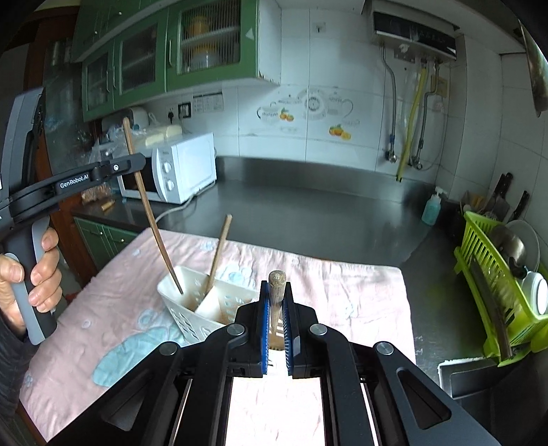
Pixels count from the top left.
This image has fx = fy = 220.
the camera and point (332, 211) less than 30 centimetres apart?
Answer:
Nope.
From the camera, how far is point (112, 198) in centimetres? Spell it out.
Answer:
Ninety-three centimetres.
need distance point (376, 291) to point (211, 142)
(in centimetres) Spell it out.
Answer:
Ninety-one centimetres.
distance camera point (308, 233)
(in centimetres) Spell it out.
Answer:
Sixty-seven centimetres.
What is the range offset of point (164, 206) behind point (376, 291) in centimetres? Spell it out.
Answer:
Thirty-nine centimetres.
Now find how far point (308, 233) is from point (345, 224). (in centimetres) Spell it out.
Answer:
Fifteen centimetres.
